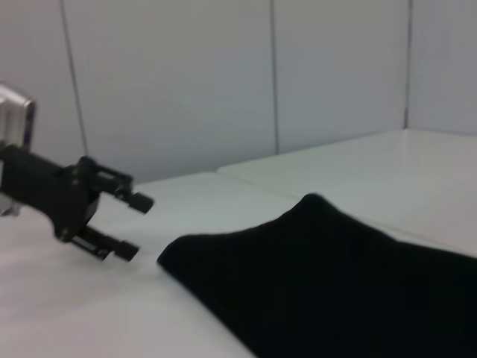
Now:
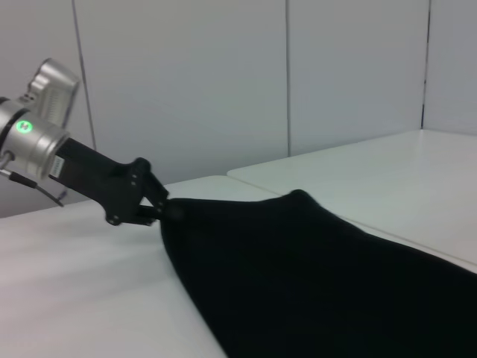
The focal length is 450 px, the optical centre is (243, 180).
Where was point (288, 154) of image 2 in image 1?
[277, 151]
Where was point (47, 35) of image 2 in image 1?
[36, 37]
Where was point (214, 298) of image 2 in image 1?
[211, 286]
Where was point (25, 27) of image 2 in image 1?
[15, 29]
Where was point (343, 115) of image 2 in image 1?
[330, 112]
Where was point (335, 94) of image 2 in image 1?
[322, 92]
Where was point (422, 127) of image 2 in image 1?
[406, 127]
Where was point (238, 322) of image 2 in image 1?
[235, 307]
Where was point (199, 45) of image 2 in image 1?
[187, 46]
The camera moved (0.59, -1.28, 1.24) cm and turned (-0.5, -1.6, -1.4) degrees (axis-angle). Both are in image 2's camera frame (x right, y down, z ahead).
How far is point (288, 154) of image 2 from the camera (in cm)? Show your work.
Same point in image 1: (277, 151)
Lens distortion: small
With the camera's turn undone = (277, 151) rotated by (0.5, 1.6, 1.4) degrees = (290, 148)
Parallax in y = 148 − 154 = -6 px, too small to triangulate
Depth ≈ 96.4 cm
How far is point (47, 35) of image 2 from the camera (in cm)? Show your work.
Same point in image 1: (36, 37)
Lens distortion: small
With the camera's turn undone = (36, 37) rotated by (0.5, 1.6, 1.4) degrees = (54, 30)
Parallax in x = 54 − 47 = 7 px, too small to triangulate
Depth ≈ 69.7 cm
